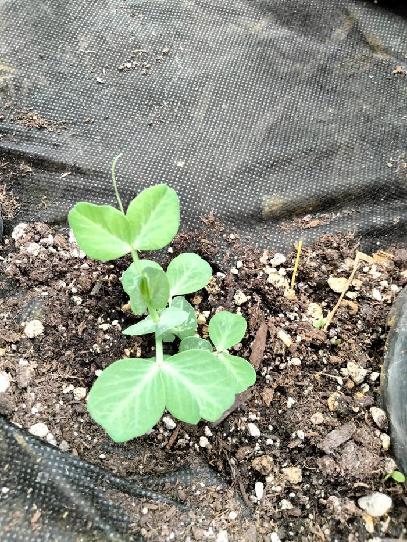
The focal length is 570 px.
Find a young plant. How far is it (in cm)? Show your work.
Position in the image: (165, 319)
Endpoints: (117, 159), (186, 422)
Size in the image = √((186 − 117)² + (422 − 159)²) = 272 px
Real size ≈ 7.9 cm
Distance from the camera = focal length × real size / size in the image = 570 × 7.9 / 272 = 16.6 cm
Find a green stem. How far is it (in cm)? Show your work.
Position in the image: (139, 272)
Endpoints: (132, 248), (156, 321)
Size in the image = √((156 − 132)² + (321 − 248)²) = 77 px
Real size ≈ 2.3 cm
Distance from the camera = focal length × real size / size in the image = 570 × 2.3 / 77 = 17.0 cm
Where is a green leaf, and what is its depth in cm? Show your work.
Position in the image: (128, 398)
Endpoints: (109, 434), (149, 359)
Size in the image = √((149 − 109)² + (434 − 359)²) = 85 px
Real size ≈ 2.4 cm
Distance from the camera = focal length × real size / size in the image = 570 × 2.4 / 85 = 16.1 cm
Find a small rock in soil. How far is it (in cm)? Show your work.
Position in the image: (336, 437)
Endpoints: (321, 449), (354, 424)
Size in the image = √((354 − 321)² + (449 − 424)²) = 41 px
Real size ≈ 1.5 cm
Distance from the camera = focal length × real size / size in the image = 570 × 1.5 / 41 = 20.9 cm
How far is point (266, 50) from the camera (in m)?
0.275
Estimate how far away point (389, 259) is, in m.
0.232
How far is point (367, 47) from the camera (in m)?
0.275
